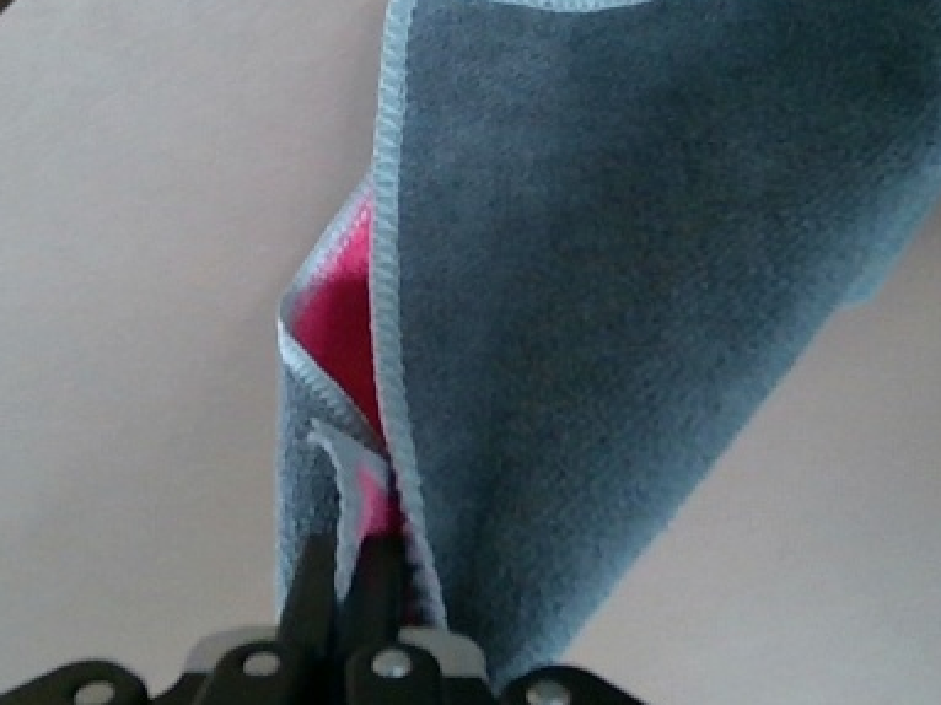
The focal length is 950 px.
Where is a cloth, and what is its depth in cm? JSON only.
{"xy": [635, 187], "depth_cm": 23.8}
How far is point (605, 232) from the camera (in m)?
0.24
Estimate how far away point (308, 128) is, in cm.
25.2
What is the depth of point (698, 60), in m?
0.23
